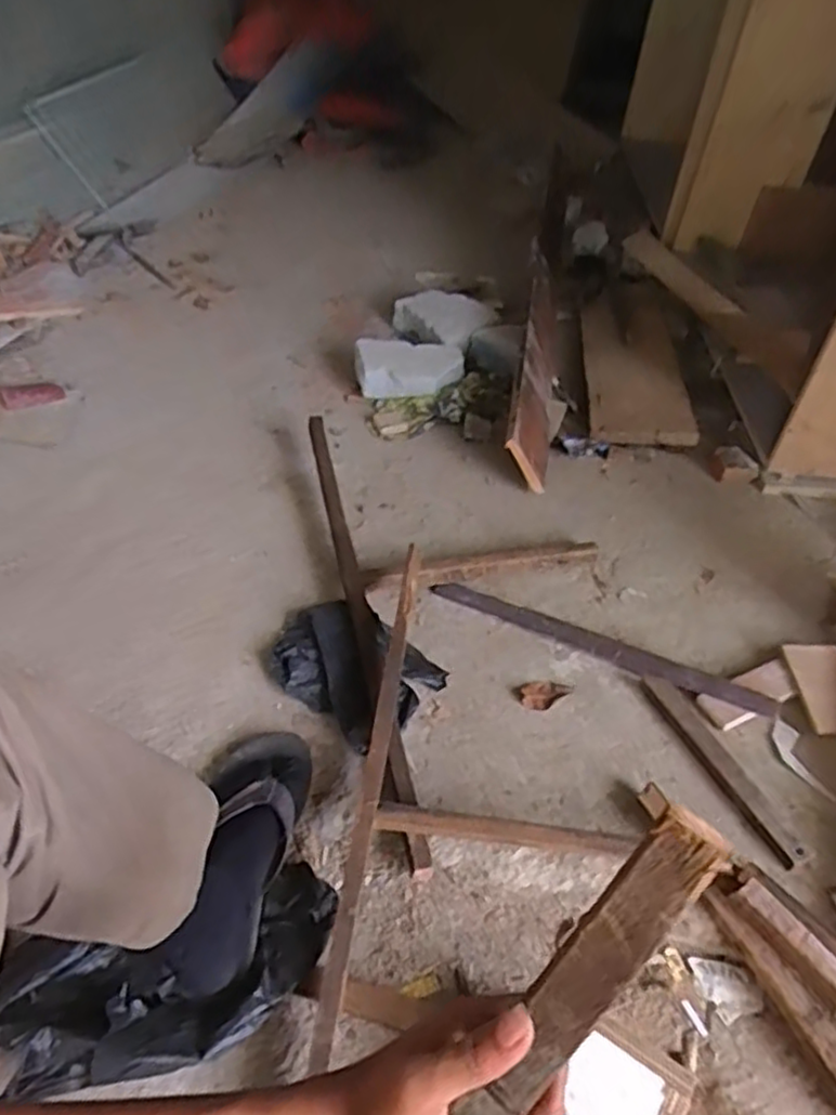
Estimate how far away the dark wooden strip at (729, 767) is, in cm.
85.8
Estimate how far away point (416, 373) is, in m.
1.360
